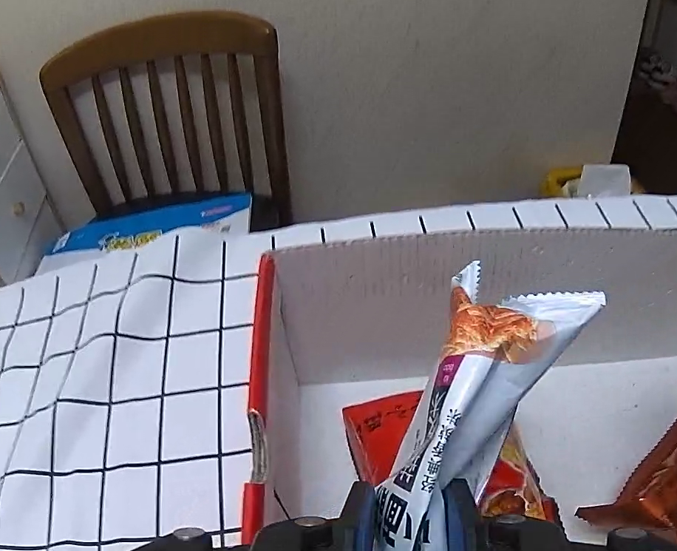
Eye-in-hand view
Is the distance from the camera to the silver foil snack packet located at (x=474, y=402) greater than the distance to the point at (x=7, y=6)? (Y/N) N
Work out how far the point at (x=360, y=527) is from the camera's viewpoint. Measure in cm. 10.3 cm
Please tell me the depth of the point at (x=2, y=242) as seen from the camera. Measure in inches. 32.1 in
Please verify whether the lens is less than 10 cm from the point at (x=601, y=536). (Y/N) N
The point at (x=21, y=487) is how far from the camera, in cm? 28.5 cm
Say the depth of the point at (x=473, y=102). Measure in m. 1.097 m
